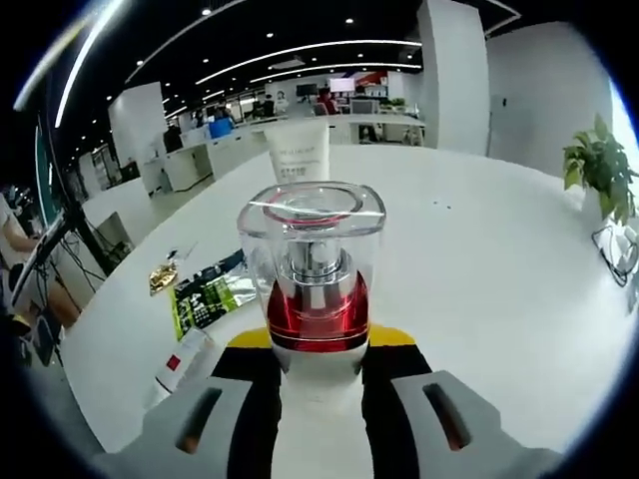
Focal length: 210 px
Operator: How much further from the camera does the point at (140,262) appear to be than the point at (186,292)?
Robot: 75 millimeters
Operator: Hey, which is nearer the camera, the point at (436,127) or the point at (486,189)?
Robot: the point at (486,189)
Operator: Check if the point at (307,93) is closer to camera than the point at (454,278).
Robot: nope
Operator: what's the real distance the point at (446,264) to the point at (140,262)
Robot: 570 millimeters
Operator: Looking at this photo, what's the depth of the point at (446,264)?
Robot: 253 millimeters
